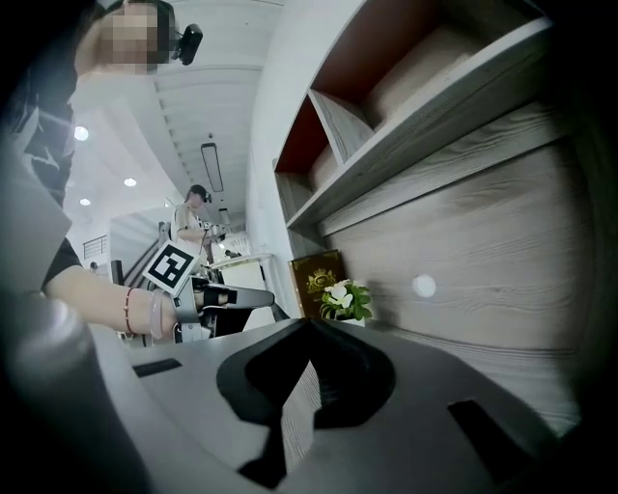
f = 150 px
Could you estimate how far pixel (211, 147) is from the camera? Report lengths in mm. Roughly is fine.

around 1394 mm

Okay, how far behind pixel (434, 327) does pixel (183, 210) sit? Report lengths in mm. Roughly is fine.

around 885 mm

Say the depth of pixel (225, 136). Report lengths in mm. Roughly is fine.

around 1618 mm

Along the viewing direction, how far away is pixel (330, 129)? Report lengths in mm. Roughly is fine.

around 196 mm

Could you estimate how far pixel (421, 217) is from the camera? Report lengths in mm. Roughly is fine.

around 220 mm

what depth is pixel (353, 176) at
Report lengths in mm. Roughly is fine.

around 209 mm

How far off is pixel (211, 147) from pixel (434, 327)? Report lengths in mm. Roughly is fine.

around 2347 mm

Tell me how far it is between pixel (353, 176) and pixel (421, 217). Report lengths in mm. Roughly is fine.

around 142 mm

